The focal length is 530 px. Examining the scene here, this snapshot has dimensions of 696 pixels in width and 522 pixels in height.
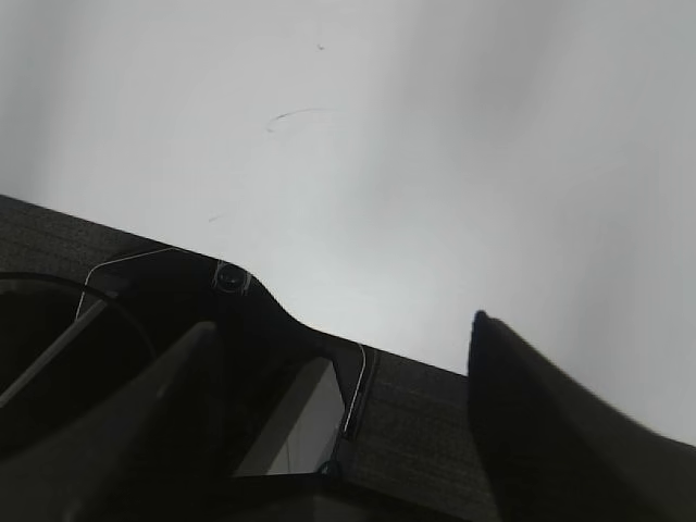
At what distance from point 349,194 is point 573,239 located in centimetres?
13.5

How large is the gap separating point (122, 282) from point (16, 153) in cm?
70.2

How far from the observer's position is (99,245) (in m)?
1.068

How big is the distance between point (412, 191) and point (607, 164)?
0.368ft

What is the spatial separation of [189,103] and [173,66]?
0.95 inches

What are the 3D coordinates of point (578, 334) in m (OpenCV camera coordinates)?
(0.135, 0.055, 0.318)

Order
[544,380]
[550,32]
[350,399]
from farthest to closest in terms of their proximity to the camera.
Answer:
[350,399]
[550,32]
[544,380]

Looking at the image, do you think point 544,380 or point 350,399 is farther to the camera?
point 350,399

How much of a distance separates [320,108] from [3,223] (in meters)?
1.022

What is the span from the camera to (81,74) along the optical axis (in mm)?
332

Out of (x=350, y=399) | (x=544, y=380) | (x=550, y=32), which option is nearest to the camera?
(x=544, y=380)

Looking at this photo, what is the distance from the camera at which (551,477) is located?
0.083m

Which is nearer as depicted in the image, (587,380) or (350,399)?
(587,380)

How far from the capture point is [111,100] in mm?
332

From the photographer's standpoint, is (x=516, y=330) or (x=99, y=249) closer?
(x=516, y=330)

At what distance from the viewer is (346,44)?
12.50 inches

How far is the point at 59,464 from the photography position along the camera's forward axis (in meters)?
0.069

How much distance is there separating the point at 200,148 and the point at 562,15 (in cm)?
22.6

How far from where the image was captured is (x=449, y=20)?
312 millimetres

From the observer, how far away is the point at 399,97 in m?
0.317

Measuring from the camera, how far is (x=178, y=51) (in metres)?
0.326

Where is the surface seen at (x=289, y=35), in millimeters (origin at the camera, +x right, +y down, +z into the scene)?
(-36, -123, 320)

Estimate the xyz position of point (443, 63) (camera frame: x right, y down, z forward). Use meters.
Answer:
(0.054, -0.104, 0.314)
